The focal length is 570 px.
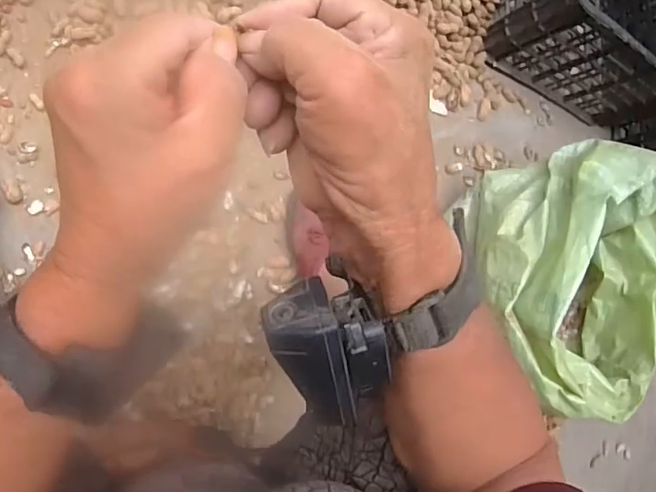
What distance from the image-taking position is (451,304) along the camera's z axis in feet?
0.80

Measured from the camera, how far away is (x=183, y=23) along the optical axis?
19.0 centimetres

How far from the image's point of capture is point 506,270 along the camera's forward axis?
69.0 cm

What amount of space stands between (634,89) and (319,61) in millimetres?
896

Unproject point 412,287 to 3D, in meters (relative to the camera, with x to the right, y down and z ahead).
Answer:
(0.035, 0.017, 0.232)

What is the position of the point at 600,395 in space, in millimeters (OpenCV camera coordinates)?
(390, 204, 707)

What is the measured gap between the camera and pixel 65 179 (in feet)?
0.59

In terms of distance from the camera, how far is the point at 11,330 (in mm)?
190

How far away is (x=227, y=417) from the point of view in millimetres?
679

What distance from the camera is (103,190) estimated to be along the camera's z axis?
0.18m

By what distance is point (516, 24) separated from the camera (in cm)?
82.3

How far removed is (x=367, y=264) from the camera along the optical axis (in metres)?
0.23

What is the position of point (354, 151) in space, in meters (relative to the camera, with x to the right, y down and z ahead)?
(0.009, -0.032, 0.192)
